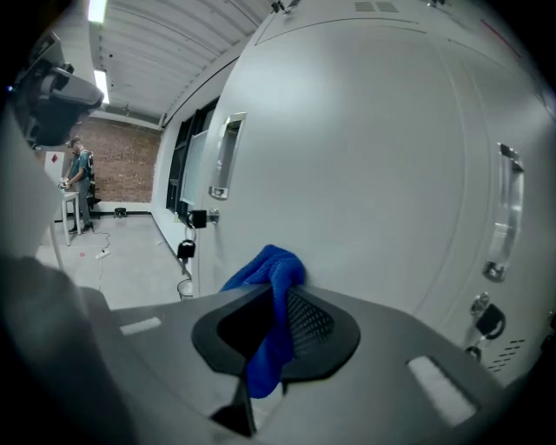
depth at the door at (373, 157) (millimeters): 70
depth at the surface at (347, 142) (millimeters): 77
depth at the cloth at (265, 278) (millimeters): 104
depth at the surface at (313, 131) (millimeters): 89
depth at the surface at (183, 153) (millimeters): 1991
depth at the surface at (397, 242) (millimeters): 65
